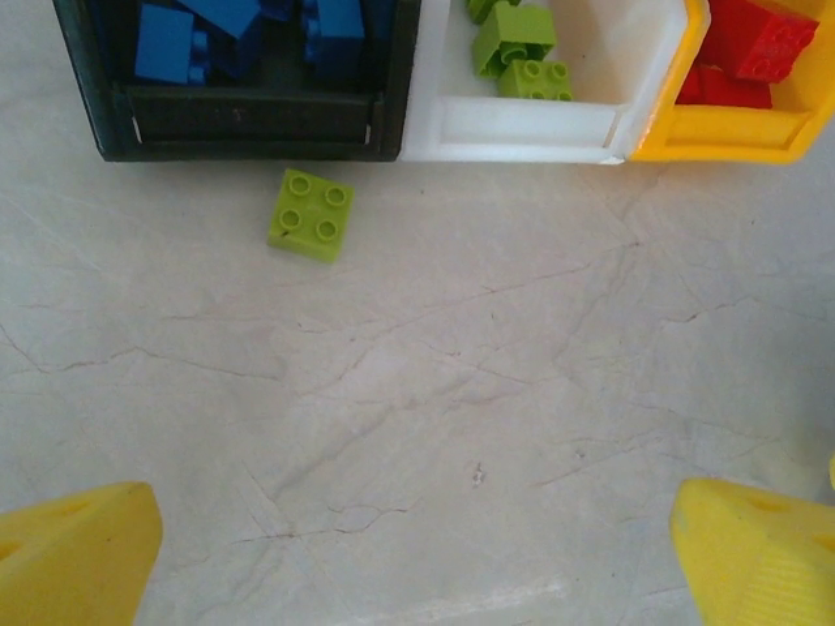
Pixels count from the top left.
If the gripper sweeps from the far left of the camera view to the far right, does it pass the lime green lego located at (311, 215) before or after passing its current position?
before
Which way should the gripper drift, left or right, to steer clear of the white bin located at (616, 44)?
left
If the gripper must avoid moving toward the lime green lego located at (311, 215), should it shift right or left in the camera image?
right
